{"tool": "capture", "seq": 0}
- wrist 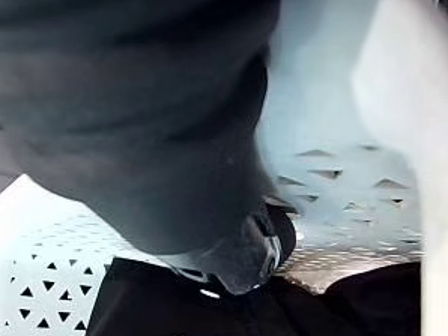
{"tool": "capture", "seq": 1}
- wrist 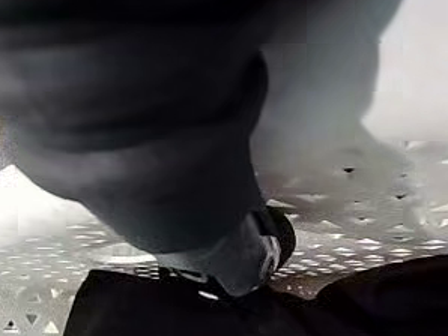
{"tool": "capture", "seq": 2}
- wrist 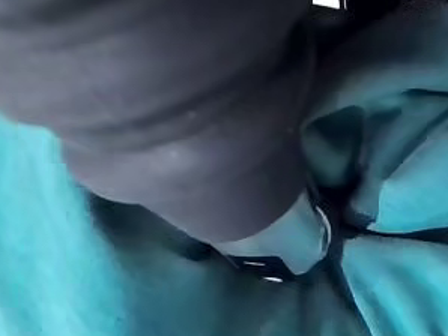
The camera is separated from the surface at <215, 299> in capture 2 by 4 inches.
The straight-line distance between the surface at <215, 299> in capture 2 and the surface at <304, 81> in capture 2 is 2 inches.
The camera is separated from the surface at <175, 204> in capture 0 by 3 inches.
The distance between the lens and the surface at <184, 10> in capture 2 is 2 inches.
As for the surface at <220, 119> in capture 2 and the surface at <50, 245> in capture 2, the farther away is the surface at <50, 245> in capture 2.
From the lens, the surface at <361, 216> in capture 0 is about 4 inches away.
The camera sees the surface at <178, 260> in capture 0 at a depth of 4 inches.
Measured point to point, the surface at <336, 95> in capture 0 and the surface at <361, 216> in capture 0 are 2 inches apart.
